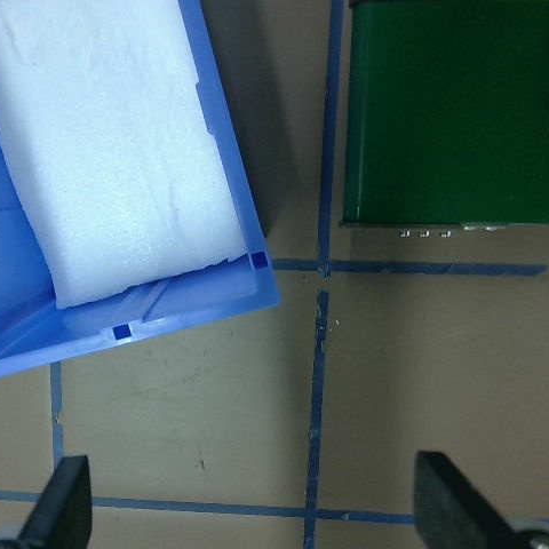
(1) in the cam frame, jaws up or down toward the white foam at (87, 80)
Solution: up
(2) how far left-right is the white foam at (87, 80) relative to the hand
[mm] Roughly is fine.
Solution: left 108 mm
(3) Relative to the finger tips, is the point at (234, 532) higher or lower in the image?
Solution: lower
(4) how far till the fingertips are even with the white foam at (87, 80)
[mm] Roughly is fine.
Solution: 275 mm
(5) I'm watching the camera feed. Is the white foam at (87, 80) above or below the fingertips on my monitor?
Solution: above
